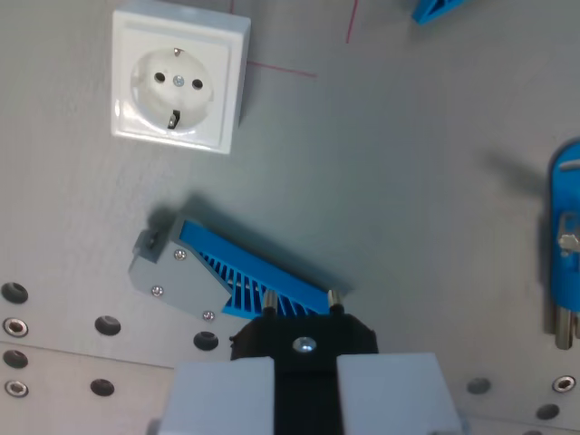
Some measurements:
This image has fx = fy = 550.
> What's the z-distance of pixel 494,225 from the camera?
It's about 360 millimetres away.
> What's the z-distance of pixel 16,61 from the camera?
It's about 307 millimetres away.
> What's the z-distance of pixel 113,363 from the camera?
It's about 412 millimetres away.
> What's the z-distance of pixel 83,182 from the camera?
It's about 342 millimetres away.
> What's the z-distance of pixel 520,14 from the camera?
It's about 300 millimetres away.
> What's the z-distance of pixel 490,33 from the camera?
It's about 304 millimetres away.
